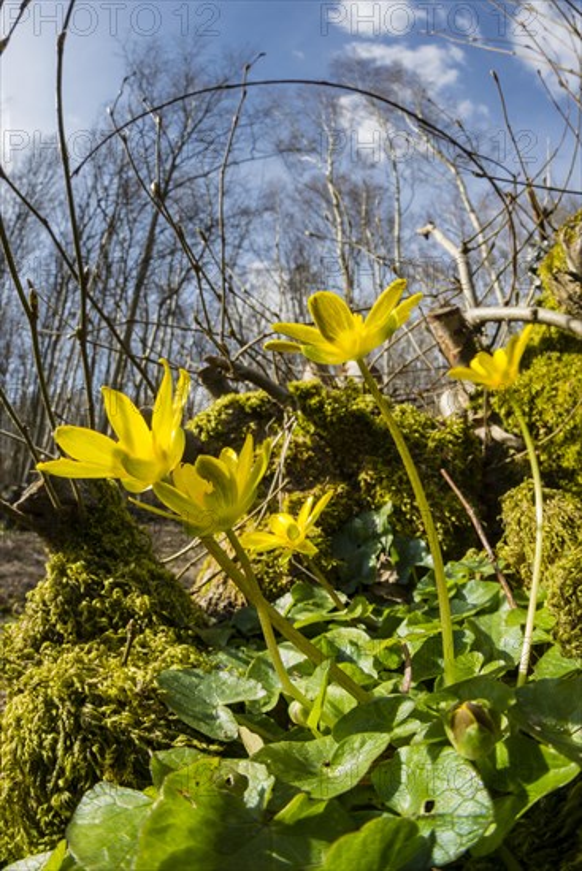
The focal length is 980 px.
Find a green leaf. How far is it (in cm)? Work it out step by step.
Position in the image: (324, 762)
Edge pixels: (254, 759), (384, 749)
Span in the image = √((384 − 254)² + (759 − 749)²) = 130 px
Real span ≈ 2.9 cm
Distance from the camera = focal length × real span / span in the image = 980 × 2.9 / 130 = 21.9 cm
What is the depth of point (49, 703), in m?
0.28
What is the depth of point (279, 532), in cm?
27.8
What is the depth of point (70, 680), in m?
0.28
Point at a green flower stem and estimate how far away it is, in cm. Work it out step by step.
Position in the image: (424, 518)
Edge pixels: (360, 360), (452, 683)
Span in the image = √((452 − 360)² + (683 − 360)²) = 336 px
Real span ≈ 8.0 cm
Distance from the camera = focal length × real span / span in the image = 980 × 8.0 / 336 = 23.3 cm
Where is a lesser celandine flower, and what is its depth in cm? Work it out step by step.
Position in the image: (357, 346)
Edge pixels: (335, 295), (452, 681)
Span in the image = √((452 − 335)² + (681 − 295)²) = 403 px
Real span ≈ 9.6 cm
Distance from the camera = focal length × real span / span in the image = 980 × 9.6 / 403 = 23.3 cm
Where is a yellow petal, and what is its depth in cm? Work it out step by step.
Position in the image: (164, 410)
Edge pixels: (160, 450), (165, 360)
Span in the image = √((165 − 160)² + (450 − 360)²) = 90 px
Real span ≈ 2.0 cm
Distance from the camera = focal length × real span / span in the image = 980 × 2.0 / 90 = 21.8 cm
